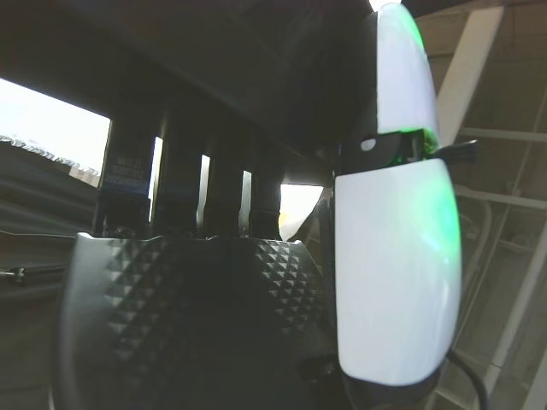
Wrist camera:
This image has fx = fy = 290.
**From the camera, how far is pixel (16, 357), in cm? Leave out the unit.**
43.0

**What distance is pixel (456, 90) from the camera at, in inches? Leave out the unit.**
71.5

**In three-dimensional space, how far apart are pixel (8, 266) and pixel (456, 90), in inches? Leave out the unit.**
90.6

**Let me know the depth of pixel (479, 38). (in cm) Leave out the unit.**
182.6

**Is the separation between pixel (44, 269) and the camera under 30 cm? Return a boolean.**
False

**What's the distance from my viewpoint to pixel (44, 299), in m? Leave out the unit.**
0.508

